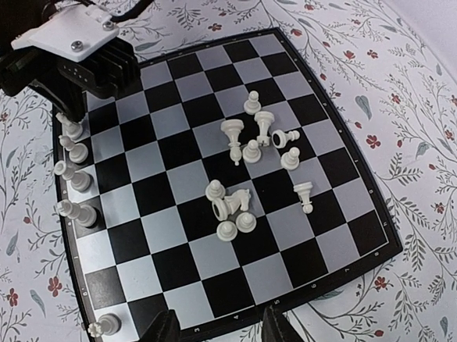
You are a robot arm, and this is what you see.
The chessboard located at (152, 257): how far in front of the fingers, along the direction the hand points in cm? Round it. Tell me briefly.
About 10 cm along the axis.
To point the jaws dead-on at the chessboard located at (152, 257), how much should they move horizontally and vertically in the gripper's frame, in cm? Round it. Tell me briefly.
Shift 5 cm to the left and 5 cm down.
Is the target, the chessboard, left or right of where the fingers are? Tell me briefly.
It's left for the chessboard.
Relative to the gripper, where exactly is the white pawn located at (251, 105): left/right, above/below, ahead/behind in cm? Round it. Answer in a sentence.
You'd move 3 cm to the right, 5 cm up and 18 cm forward.
